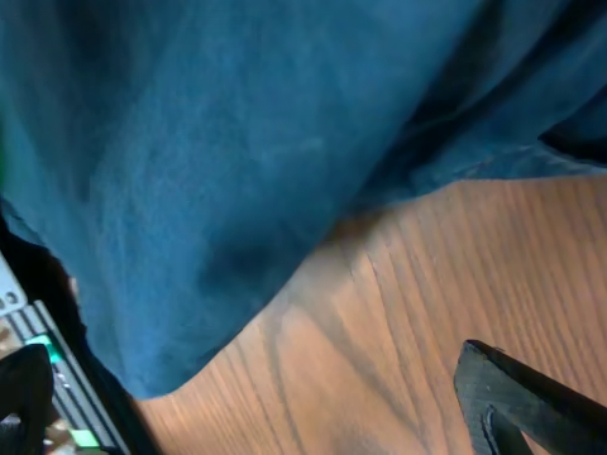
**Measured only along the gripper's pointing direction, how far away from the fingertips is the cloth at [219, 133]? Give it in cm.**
approx. 3.5cm

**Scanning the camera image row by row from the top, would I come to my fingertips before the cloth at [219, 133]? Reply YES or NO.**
NO

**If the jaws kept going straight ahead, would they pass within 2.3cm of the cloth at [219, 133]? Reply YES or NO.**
NO

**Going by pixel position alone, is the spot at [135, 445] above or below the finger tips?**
below

